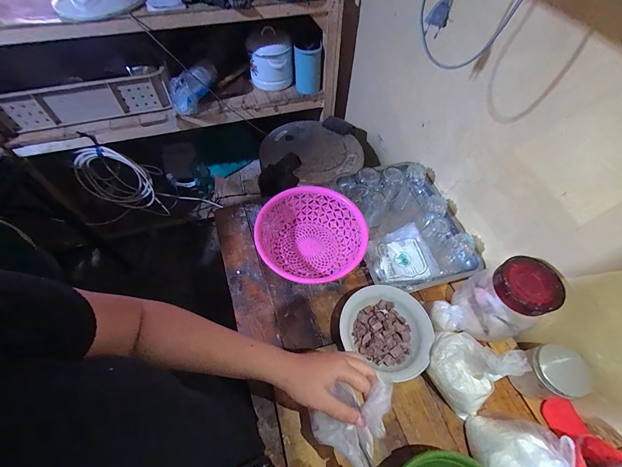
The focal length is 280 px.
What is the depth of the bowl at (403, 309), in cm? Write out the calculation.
Edge pixels: (390, 285), (390, 381)
True span ≈ 20.2 cm
Apparent span = 381 - 285 = 96 px
Distance = focal length × true span / apparent span = 280 × 20.2 / 96 = 58.9 cm
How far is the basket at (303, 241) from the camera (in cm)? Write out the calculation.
Edge pixels: (253, 234), (368, 234)
True span ≈ 28.2 cm
Apparent span = 368 - 253 = 115 px
Distance = focal length × true span / apparent span = 280 × 28.2 / 115 = 68.7 cm
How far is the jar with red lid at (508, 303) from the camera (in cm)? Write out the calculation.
Edge pixels: (460, 327), (562, 278)
True span ≈ 22.4 cm
Apparent span = √((562 - 460)² + (327 - 278)²) = 113 px
Distance = focal length × true span / apparent span = 280 × 22.4 / 113 = 55.5 cm
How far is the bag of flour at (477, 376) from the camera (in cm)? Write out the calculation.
Edge pixels: (450, 407), (522, 350)
True span ≈ 16.6 cm
Apparent span = √((522 - 450)² + (407 - 350)²) = 92 px
Distance = focal length × true span / apparent span = 280 × 16.6 / 92 = 50.5 cm
